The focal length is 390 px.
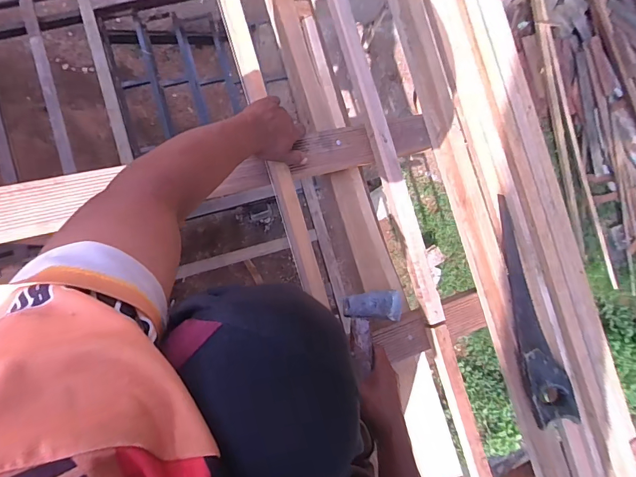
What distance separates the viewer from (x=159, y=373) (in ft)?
0.570

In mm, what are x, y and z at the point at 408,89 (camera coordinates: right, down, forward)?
(188, -308, 805)

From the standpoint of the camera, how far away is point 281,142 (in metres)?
0.604

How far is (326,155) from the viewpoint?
2.303ft

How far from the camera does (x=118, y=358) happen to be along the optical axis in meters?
0.171

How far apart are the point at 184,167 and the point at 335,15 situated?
1.653ft

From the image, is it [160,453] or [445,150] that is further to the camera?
[445,150]

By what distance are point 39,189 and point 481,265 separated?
768mm

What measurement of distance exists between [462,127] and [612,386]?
0.666m

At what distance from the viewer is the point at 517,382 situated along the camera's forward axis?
766mm

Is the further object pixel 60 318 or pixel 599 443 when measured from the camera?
pixel 599 443

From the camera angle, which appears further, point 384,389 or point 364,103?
point 364,103

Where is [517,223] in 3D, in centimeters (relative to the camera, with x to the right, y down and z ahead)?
(41.0, -3.0, 80.3)

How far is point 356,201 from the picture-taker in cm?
78.2

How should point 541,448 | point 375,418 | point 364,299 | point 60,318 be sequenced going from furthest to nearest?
point 541,448 → point 364,299 → point 375,418 → point 60,318

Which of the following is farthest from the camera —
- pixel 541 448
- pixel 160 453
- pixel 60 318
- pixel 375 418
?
pixel 541 448

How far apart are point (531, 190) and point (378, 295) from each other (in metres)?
0.431

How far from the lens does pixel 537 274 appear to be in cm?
80.6

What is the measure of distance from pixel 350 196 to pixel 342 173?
0.049 meters

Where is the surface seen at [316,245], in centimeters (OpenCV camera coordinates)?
(-0.4, 1.5, 86.5)

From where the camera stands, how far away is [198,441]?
16.8cm

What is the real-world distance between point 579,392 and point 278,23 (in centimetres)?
99.1

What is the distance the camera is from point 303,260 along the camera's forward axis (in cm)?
65.2
